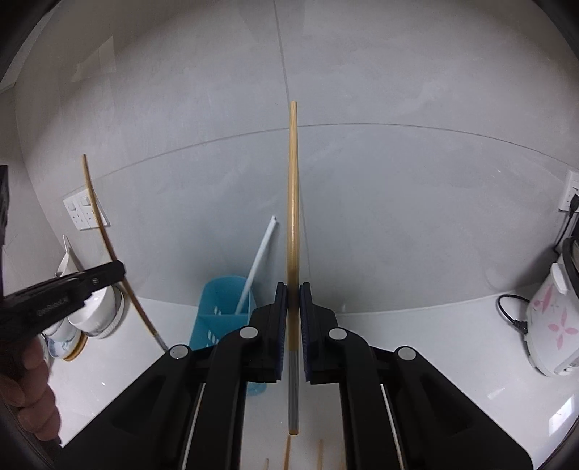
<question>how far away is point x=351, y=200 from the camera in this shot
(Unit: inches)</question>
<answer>The depth is 10.0 inches.</answer>
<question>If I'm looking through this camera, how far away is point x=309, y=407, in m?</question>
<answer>The depth is 0.271 meters.</answer>
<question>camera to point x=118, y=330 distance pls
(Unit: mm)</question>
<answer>393 millimeters, roughly.</answer>
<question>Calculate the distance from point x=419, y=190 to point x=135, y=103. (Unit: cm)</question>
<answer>Best guess: 37.4 centimeters.</answer>
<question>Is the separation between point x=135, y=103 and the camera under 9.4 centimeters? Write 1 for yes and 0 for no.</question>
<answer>0</answer>
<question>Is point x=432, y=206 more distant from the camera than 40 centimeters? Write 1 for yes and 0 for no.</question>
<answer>0</answer>
